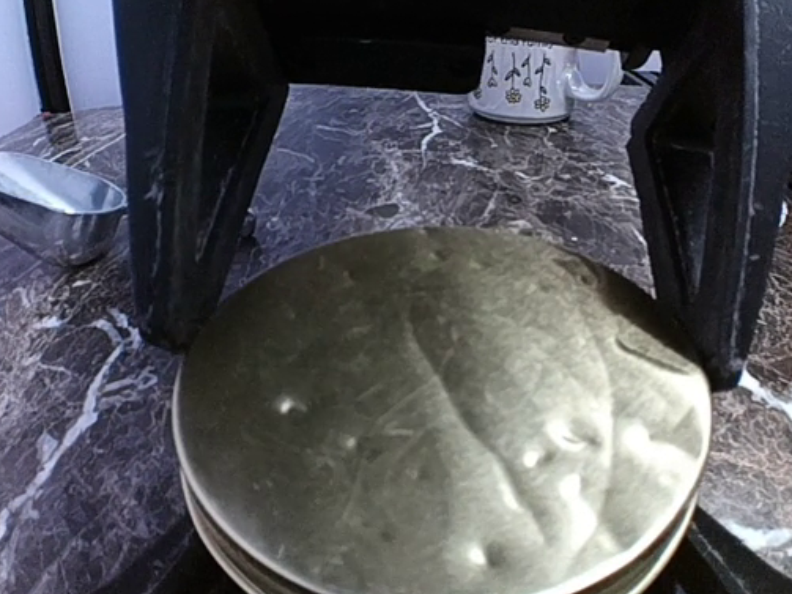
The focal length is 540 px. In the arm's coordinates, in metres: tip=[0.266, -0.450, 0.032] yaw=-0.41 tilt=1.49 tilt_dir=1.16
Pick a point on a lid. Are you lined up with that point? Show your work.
Lid: at (440, 418)
Spot straight below the gripper: (441, 522)
Offset right in the image: about 0.001 m
Offset up in the image: about -0.006 m (measured parallel to the ground, though from here the point appears above the landing spot)
Image right, in the arm's axes = (cos(yaw), sin(yaw)) = (cos(-0.41), sin(-0.41)) = (0.917, -0.399)
Image up, in the arm's axes = (-sin(yaw), cos(yaw)) = (0.399, 0.917)
Move = offset right * image right + offset up * image up = 0.001 * (0.917, -0.399) + (-0.006) * (0.399, 0.917) = (-0.001, -0.006) m
New position = tip + move = (0.266, -0.450) + (-0.001, -0.006) = (0.265, -0.456) m
Length of the move = sqrt((-0.001)^2 + (-0.006)^2) = 0.006 m
Lined up (within 0.02 m)? 0.006 < 0.02, so yes
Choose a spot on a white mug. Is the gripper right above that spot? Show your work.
White mug: at (531, 79)
Spot straight below the gripper: (441, 522)
Offset right in the image: about 0.072 m
Offset up in the image: about 0.324 m
Image right, in the arm's axes = (cos(yaw), sin(yaw)) = (cos(-0.41), sin(-0.41)) = (0.917, -0.399)
Image up, in the arm's axes = (-sin(yaw), cos(yaw)) = (0.399, 0.917)
Move = offset right * image right + offset up * image up = 0.072 * (0.917, -0.399) + 0.324 * (0.399, 0.917) = (0.195, 0.268) m
New position = tip + move = (0.266, -0.450) + (0.195, 0.268) = (0.461, -0.182) m
Length of the move = sqrt(0.195^2 + 0.268^2) = 0.331 m
Lined up (within 0.02 m)? 0.331 >= 0.02, so no
